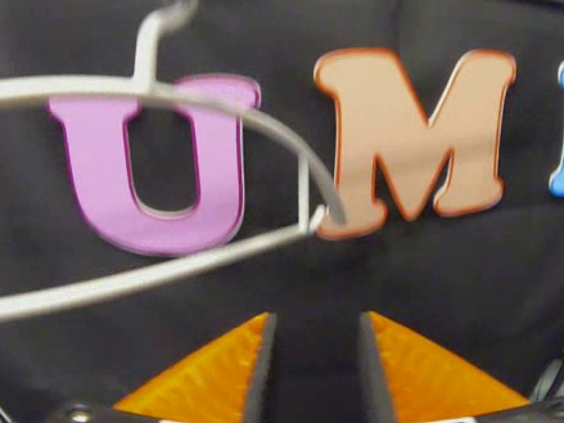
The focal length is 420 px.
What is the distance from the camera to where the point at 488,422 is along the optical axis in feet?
0.256

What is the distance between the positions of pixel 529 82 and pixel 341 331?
1.848ft

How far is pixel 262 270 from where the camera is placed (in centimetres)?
63.9

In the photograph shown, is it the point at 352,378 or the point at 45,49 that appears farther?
the point at 352,378

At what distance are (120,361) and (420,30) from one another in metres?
0.769

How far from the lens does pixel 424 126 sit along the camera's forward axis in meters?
0.533

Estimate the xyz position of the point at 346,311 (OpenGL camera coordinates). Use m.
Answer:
(0.102, -0.192, -0.662)

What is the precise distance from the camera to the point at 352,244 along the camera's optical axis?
0.633 metres

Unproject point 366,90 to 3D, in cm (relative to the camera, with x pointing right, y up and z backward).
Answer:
(10.9, 17.4, -49.7)

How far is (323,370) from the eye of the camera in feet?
2.262

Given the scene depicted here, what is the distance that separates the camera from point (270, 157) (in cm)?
59.2

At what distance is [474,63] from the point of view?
0.519 meters

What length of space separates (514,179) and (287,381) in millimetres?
560

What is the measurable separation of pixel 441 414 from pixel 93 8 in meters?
0.604

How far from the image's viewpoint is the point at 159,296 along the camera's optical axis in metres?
0.612

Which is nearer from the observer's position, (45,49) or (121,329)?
(45,49)

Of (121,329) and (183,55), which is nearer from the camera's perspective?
(183,55)

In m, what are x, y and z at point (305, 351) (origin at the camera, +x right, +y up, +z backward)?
(0.035, -0.281, -0.683)

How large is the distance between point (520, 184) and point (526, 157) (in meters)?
0.052

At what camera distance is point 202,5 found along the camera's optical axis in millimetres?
465

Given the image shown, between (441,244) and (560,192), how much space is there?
23.5 centimetres
